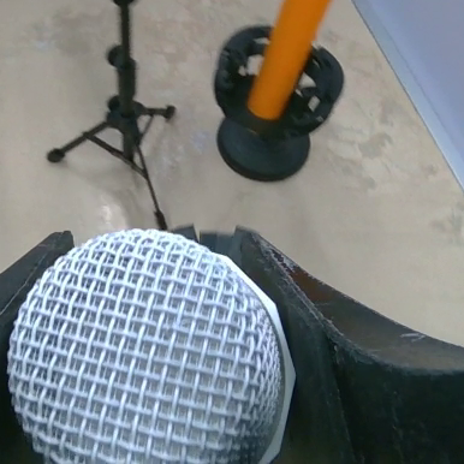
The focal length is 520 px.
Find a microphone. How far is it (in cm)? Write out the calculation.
Position in the image: (152, 373)
Edges: (10, 346), (286, 346)
Apparent size = 286 - 10 = 276 px
Real size ≈ 4.7 cm
Distance = focal length * real size / apparent size = 520 * 4.7 / 276 = 8.9 cm
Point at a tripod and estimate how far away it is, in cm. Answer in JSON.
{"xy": [123, 116], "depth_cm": 51.1}
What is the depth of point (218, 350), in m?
0.082
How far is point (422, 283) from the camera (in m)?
0.547
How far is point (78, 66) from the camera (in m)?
0.671
